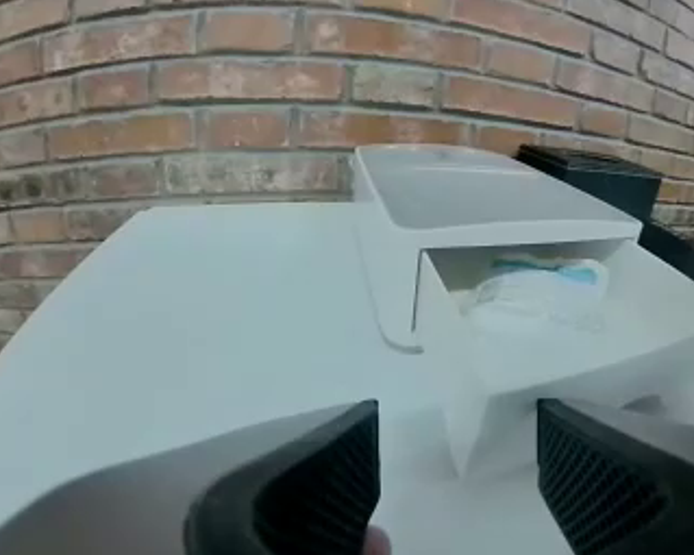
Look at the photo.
Query: Can the camera see the box right now?
Result: Yes
